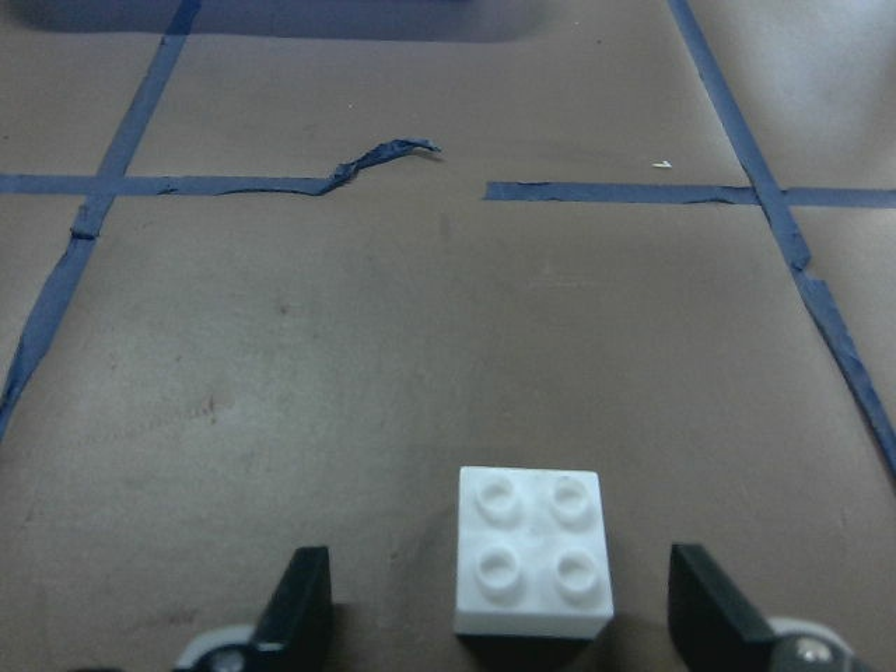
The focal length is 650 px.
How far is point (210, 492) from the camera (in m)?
0.164
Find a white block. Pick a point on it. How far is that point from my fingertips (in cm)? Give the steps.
Where the fingertips would meet: at (498, 570), depth ≈ 16.0 cm
White block: at (534, 567), depth ≈ 13.4 cm
Ahead = object depth − fingertip depth = 13.4 − 16.0 = -2.6 cm
Right of the fingertips ≈ 0.5 cm
Down from the fingertips ≈ -1.0 cm
Straight-line distance = √(ahead² + right² + down²) = √((-2.6)² + 0.5² + (-1.0)²) = 2.8 cm
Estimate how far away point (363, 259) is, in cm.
21.5
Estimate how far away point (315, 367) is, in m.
0.188
